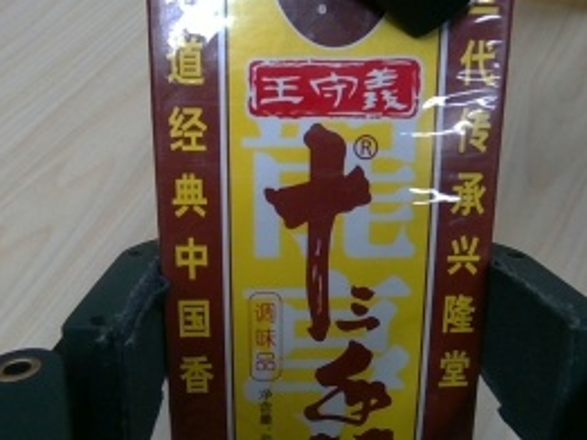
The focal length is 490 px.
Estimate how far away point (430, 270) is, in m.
0.08
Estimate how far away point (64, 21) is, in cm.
29.3
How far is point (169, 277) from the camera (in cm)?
7.9
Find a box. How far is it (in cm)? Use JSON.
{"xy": [327, 115], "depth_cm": 7.4}
